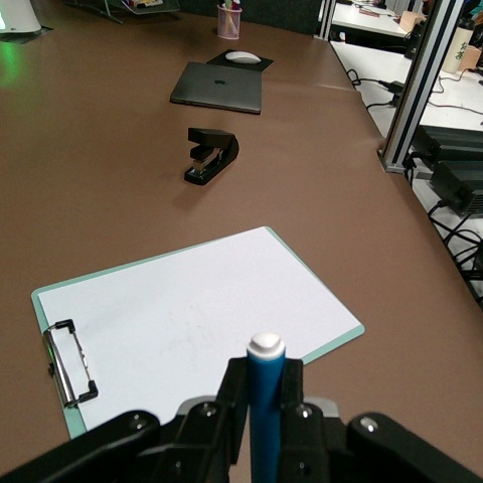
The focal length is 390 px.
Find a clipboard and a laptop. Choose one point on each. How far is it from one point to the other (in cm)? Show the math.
Clipboard: pixel (162, 321), depth ≈ 41.8 cm
Laptop: pixel (206, 85), depth ≈ 99.1 cm
Offset in the image plane ≈ 49.6 cm
Depth offset = 99.1 − 41.8 = 57.3 cm
Total distance = √(offset in the image plane² + depth offset²) = √(49.6² + 57.3²) = 75.8 cm
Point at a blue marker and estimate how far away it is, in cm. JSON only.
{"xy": [265, 352], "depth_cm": 14.3}
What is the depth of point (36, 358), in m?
0.364
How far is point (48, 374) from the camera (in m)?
0.354
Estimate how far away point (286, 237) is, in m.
0.573
